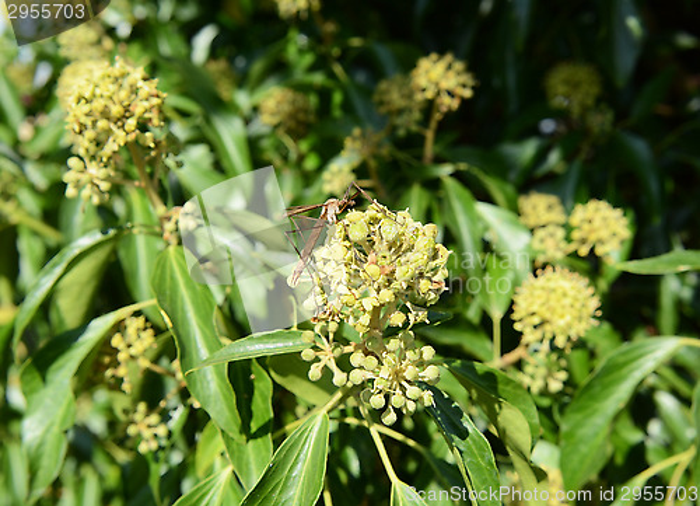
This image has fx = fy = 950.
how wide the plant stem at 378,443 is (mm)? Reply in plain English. 2 mm, roughly.
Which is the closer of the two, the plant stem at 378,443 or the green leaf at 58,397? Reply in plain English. That would be the plant stem.
